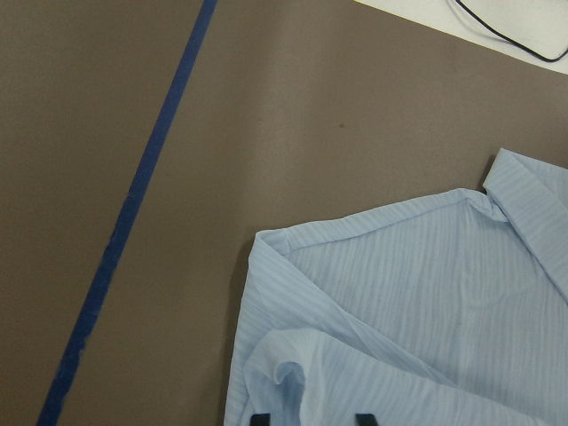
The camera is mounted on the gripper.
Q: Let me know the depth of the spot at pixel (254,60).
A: The spot at pixel (254,60) sits about 11.9 in away.
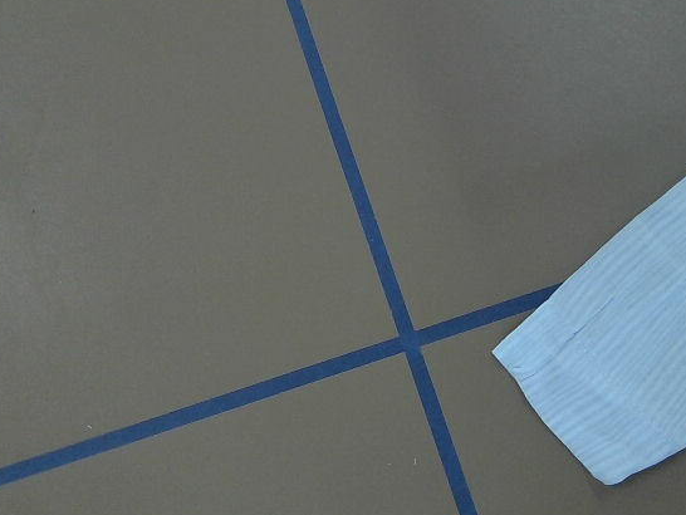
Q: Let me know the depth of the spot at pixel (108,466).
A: The spot at pixel (108,466) sits about 13.9 in away.
